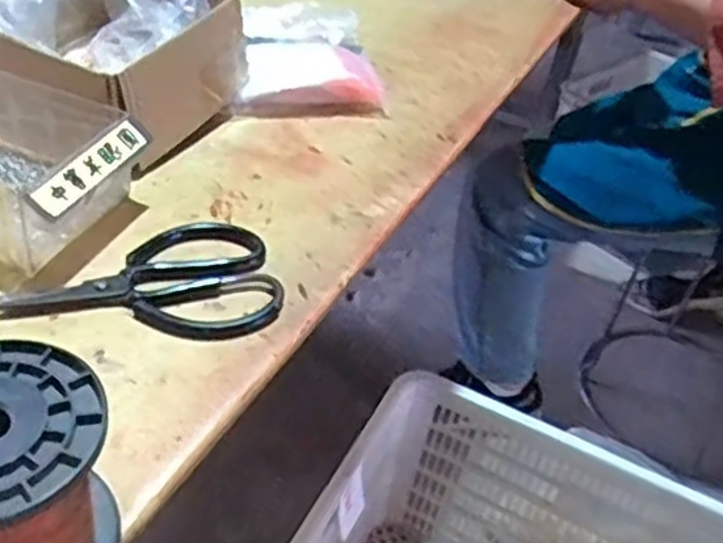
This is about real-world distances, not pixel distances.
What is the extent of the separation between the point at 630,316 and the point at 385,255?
21.44 inches

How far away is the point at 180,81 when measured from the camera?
0.634 m

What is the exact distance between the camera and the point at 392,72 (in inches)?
32.79

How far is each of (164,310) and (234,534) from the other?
811 mm

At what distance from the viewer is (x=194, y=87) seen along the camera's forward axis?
0.653 metres

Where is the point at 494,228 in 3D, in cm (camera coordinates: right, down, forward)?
(19.4, -6.4, 120.6)

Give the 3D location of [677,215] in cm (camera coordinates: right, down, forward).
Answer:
(43.2, -7.8, 114.4)

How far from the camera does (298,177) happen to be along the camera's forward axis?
0.655 m

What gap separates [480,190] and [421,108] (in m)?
0.404

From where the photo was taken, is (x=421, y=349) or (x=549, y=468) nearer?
(x=549, y=468)

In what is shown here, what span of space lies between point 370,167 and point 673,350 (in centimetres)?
123.2

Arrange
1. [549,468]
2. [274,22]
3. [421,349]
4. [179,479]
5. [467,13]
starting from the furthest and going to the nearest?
[421,349]
[549,468]
[467,13]
[274,22]
[179,479]

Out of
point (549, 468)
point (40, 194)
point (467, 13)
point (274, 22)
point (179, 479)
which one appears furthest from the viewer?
point (549, 468)

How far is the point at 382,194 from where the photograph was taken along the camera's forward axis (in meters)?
0.652

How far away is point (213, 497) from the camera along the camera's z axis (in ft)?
4.074

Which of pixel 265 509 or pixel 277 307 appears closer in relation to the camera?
pixel 277 307

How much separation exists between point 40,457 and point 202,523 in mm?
947

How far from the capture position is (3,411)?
33.0cm

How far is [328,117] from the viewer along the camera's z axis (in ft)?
2.422

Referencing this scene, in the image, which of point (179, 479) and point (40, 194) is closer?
point (179, 479)

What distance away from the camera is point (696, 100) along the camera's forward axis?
47.13 inches

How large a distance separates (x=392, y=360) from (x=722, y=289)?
714mm

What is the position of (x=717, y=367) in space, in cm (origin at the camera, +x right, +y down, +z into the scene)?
(71.4, 19.2, 170.9)
